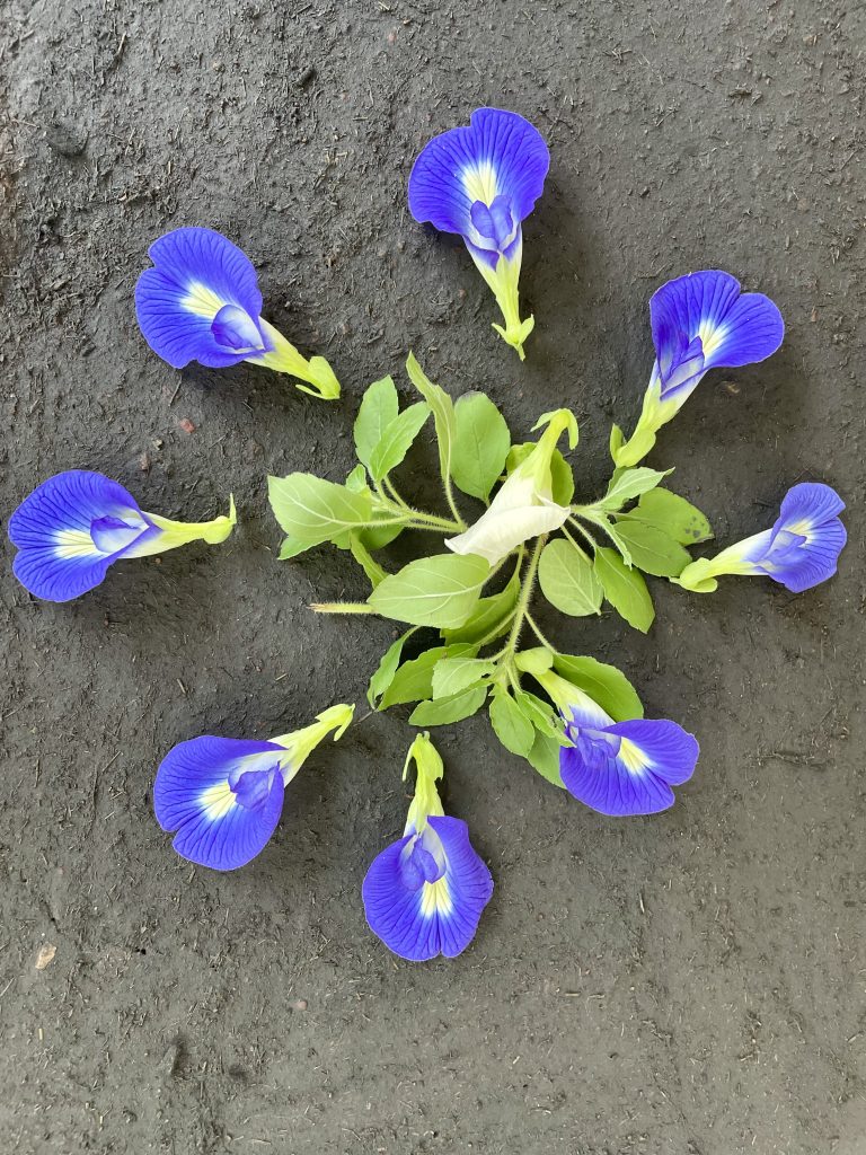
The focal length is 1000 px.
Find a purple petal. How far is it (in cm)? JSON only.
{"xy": [429, 902], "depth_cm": 25.5}
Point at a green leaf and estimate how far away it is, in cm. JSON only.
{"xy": [439, 414], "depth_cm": 22.5}
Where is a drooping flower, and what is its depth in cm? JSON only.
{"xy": [485, 199], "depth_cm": 24.2}
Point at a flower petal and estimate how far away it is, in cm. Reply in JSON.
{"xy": [69, 532], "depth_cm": 24.5}
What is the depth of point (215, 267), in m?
0.24
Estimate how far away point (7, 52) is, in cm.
25.4
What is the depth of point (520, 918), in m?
0.27
